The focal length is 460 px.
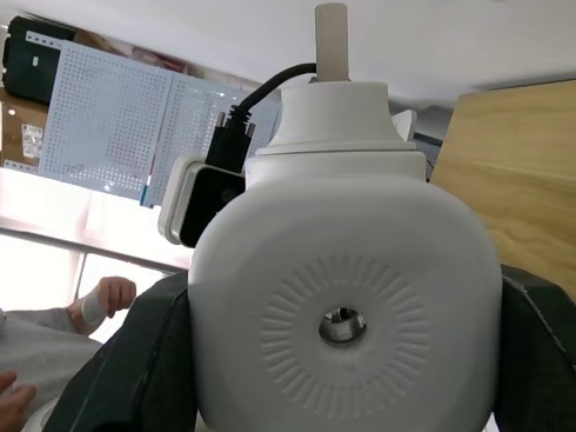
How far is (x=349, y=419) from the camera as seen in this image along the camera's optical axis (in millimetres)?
82

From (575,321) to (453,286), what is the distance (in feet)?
0.062

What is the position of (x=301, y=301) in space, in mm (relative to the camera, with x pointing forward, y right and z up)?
(80, 2, -15)

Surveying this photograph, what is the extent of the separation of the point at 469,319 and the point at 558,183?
1.433 feet

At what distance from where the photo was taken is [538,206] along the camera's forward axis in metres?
0.462

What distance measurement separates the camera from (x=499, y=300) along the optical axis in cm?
8.1

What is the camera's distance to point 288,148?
87 mm

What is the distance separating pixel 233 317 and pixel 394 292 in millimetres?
28

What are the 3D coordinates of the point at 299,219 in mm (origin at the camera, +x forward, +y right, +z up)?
(78, 2, -1)

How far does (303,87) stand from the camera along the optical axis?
0.088 metres

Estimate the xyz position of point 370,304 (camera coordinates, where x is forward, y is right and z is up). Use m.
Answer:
(0.080, 0.015, -0.016)

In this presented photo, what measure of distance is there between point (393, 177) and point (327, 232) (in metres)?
0.016

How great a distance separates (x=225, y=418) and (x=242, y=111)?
180 mm

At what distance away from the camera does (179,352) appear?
75 mm

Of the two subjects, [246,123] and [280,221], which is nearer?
[280,221]

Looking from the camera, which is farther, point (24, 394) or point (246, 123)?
point (24, 394)

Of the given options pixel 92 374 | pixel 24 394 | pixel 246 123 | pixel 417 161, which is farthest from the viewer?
pixel 24 394

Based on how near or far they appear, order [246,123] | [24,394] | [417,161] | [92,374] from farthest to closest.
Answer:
[24,394], [246,123], [417,161], [92,374]

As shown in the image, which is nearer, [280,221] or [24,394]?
[280,221]

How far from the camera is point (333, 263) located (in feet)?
0.258

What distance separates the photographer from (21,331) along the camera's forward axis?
85.3cm

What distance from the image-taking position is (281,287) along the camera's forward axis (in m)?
0.079
